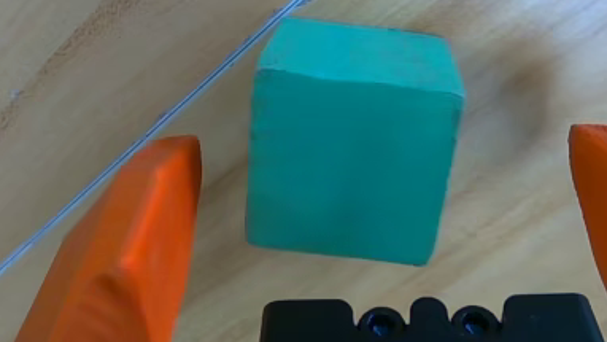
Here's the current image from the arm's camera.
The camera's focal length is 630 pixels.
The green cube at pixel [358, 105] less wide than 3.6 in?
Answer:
Yes
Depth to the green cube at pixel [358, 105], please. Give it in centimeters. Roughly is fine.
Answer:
12 cm
